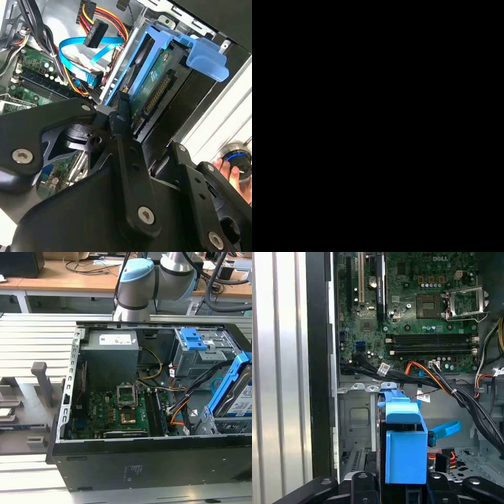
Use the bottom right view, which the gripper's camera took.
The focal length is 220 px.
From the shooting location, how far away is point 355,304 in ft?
1.220

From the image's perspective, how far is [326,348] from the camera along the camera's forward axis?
0.722 ft

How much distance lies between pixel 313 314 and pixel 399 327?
0.189m

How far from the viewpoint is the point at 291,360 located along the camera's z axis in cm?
39.3

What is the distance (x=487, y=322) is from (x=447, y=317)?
3.14 inches

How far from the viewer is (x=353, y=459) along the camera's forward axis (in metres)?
0.336

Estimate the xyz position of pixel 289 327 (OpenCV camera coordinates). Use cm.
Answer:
(-16.1, -9.2, 39.3)

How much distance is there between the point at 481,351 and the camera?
0.380 meters

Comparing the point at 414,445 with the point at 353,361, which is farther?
the point at 353,361

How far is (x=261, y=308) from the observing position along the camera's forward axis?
39.2cm

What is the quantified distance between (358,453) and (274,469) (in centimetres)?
16.5

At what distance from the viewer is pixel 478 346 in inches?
14.09

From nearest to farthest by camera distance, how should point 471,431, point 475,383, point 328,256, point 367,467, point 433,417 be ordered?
point 328,256 → point 367,467 → point 471,431 → point 475,383 → point 433,417

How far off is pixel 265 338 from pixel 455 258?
371 mm

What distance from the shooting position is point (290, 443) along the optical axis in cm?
39.4

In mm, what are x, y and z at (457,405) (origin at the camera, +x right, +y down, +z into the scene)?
(149, 51, 395)

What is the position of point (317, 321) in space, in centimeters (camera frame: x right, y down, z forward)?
(-6.1, -5.7, 21.8)

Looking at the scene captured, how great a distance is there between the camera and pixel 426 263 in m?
0.374

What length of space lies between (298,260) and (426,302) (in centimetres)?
24.7

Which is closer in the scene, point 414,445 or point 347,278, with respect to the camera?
point 414,445

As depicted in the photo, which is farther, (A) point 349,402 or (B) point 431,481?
(A) point 349,402

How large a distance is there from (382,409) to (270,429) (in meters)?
0.338

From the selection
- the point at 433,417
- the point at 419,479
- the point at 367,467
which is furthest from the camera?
the point at 433,417
